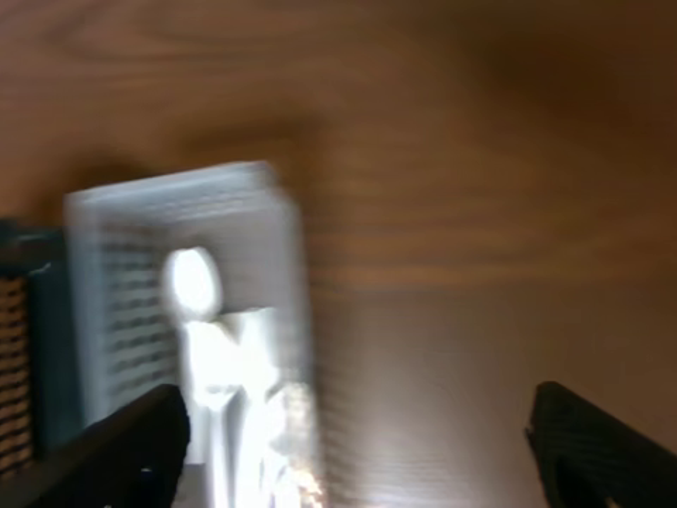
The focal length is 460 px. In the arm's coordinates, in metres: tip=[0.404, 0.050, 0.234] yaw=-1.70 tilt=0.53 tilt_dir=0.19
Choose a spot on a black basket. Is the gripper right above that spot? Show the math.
Black basket: pixel (6, 414)
Going straight down, the gripper lands at: (411, 323)
Gap right in the picture ≈ -0.304 m
Gap up in the picture ≈ -0.074 m
Picture right, in the arm's axes = (cos(yaw), sin(yaw)) = (cos(-1.70), sin(-1.70)) = (-0.129, -0.992)
Picture up, in the arm's axes = (-sin(yaw), cos(yaw)) = (0.992, -0.129)
Move = gap right * picture right + gap up * picture up = -0.304 * (-0.129, -0.992) + (-0.074) * (0.992, -0.129) = (-0.034, 0.311) m
Goal = tip + move = (0.404, 0.050) + (-0.034, 0.311) = (0.370, 0.361) m
Distance to move = sqrt((-0.034)^2 + 0.311^2) = 0.313 m
Lined up (within 0.02 m)? 0.313 >= 0.02, so no
